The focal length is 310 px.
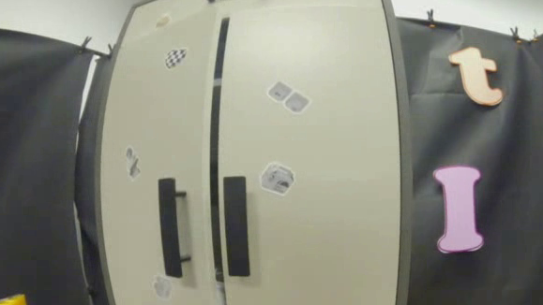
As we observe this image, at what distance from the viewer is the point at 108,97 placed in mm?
501

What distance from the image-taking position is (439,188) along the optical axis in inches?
33.92

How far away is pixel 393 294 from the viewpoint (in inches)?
13.75

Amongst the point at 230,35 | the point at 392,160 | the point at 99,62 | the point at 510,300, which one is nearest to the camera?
the point at 392,160

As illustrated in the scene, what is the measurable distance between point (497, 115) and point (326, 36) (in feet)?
2.61

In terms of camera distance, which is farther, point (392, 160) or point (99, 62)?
point (99, 62)

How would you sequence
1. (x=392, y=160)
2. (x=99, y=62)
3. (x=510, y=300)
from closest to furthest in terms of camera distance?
(x=392, y=160), (x=510, y=300), (x=99, y=62)

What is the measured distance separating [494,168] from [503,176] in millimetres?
43

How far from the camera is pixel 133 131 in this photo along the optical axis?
46.2 cm

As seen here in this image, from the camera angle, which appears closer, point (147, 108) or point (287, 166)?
point (287, 166)

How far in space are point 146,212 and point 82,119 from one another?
889mm

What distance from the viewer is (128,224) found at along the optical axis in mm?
438

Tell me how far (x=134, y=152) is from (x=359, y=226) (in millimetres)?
366

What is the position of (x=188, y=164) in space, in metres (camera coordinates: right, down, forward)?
(-0.115, 0.014, 0.411)

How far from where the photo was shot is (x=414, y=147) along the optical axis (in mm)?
917

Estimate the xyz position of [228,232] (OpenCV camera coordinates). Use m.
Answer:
(-0.059, 0.117, 0.381)

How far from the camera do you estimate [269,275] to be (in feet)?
1.23

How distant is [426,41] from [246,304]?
1143mm

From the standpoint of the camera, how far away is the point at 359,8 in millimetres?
432

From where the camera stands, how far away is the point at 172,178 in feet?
1.34

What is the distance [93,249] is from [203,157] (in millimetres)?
861

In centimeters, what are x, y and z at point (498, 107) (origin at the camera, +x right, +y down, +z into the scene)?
(77.1, -24.7, 83.8)

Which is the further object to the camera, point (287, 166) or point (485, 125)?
point (485, 125)
